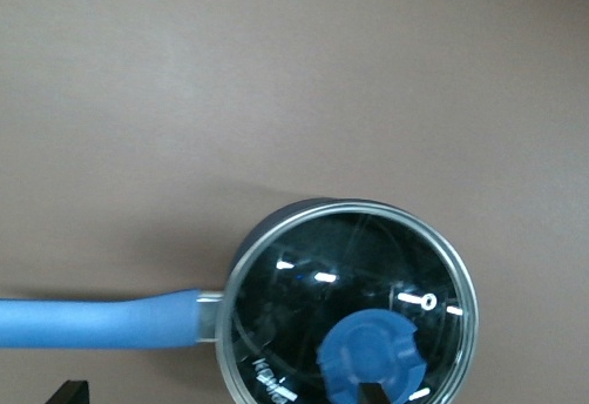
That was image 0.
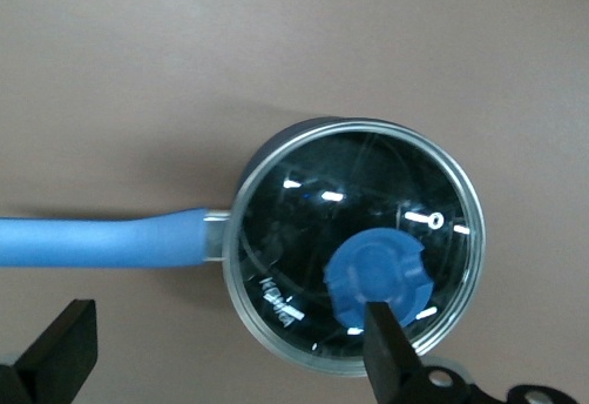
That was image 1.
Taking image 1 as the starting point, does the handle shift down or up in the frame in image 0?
Down
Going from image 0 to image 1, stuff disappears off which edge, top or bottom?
Top
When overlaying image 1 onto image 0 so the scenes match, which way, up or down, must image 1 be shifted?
Down
